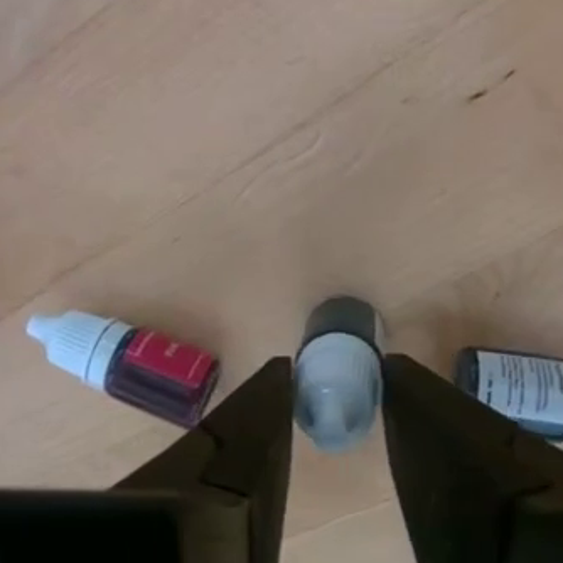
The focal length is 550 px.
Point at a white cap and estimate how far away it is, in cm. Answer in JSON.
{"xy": [80, 336], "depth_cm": 13.6}
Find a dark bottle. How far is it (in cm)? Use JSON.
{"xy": [150, 369], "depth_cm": 13.1}
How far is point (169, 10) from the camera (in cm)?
12.6
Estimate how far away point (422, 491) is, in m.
0.081
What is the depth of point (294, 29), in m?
0.122
